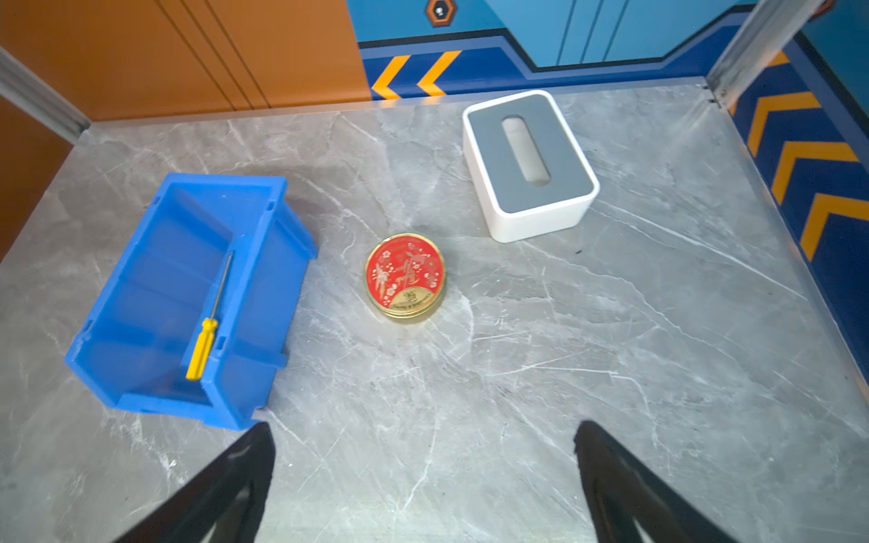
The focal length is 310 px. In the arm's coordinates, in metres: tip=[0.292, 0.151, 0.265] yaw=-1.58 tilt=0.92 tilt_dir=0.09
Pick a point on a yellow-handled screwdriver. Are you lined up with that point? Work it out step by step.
Yellow-handled screwdriver: at (209, 325)
Going straight down, the gripper lands at: (454, 423)
Offset right in the image ~ -0.296 m
Offset up in the image ~ 0.106 m
Image right, in the arm's axes = (cos(yaw), sin(yaw)) = (cos(-1.58), sin(-1.58)) = (-0.009, -1.000)
Image up, in the arm's axes = (-sin(yaw), cos(yaw)) = (1.000, -0.009)
Move = offset right * image right + offset up * image up = -0.296 * (-0.009, -1.000) + 0.106 * (1.000, -0.009) = (0.109, 0.295) m
New position = tip + move = (0.292, 0.151) + (0.109, 0.295) = (0.401, 0.446) m
Length of the move = sqrt(0.109**2 + 0.295**2) = 0.314 m
Lined up (within 0.02 m)? 0.314 >= 0.02, so no
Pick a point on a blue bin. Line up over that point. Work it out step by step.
Blue bin: at (209, 216)
Going straight down, the gripper lands at: (454, 423)
Offset right in the image ~ -0.307 m
Offset up in the image ~ 0.234 m
Image right, in the arm's axes = (cos(yaw), sin(yaw)) = (cos(-1.58), sin(-1.58)) = (-0.009, -1.000)
Image up, in the arm's axes = (-sin(yaw), cos(yaw)) = (1.000, -0.009)
Move = offset right * image right + offset up * image up = -0.307 * (-0.009, -1.000) + 0.234 * (1.000, -0.009) = (0.237, 0.305) m
New position = tip + move = (0.292, 0.151) + (0.237, 0.305) = (0.529, 0.456) m
Length of the move = sqrt(0.237**2 + 0.305**2) = 0.386 m
Lined up before the move (within 0.02 m)? 0.386 >= 0.02, so no
